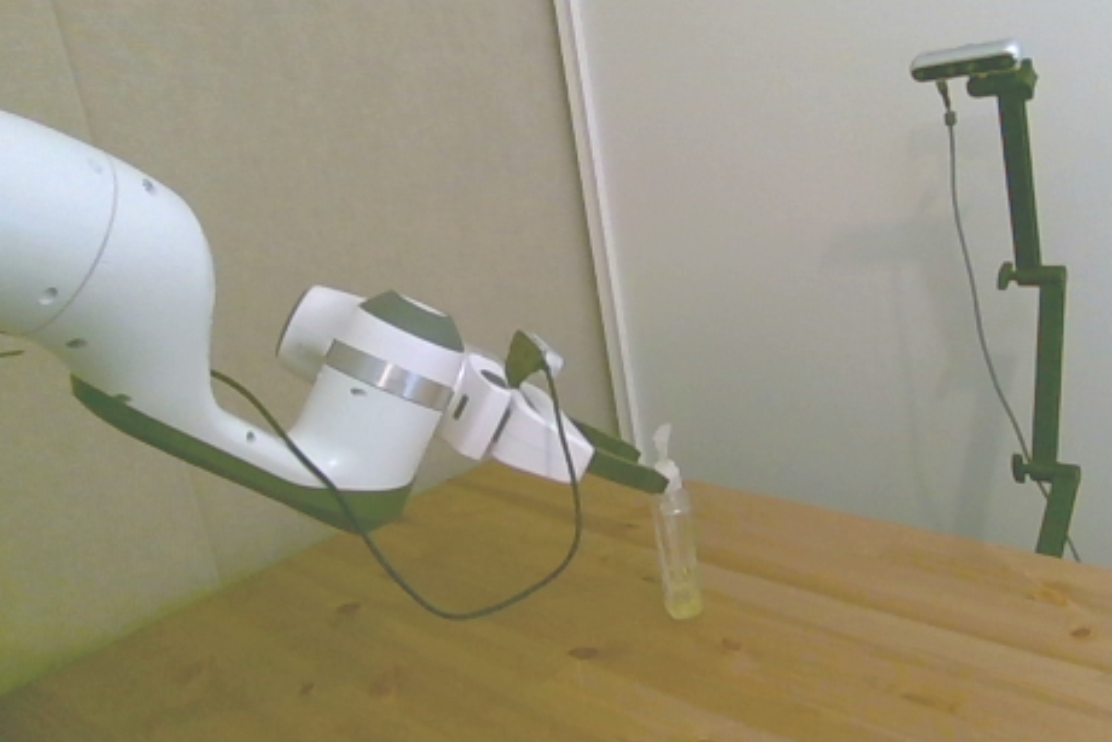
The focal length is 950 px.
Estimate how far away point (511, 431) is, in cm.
76.7
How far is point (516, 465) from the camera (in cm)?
76.8
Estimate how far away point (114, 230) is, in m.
0.495
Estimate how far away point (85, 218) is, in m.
0.483
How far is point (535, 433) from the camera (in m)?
0.767
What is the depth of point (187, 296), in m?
0.538
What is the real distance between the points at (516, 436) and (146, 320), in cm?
30.8
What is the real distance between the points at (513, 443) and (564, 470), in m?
0.047
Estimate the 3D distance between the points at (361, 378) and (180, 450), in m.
0.134
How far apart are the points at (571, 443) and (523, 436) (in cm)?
4.0
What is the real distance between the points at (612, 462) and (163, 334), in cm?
40.4
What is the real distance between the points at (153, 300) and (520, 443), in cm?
31.3
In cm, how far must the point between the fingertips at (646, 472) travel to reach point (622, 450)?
3.9
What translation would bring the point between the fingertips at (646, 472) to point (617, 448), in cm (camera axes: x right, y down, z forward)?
-2.9, -2.1, 2.3
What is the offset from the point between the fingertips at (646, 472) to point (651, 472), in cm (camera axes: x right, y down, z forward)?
0.5, -0.7, -4.7
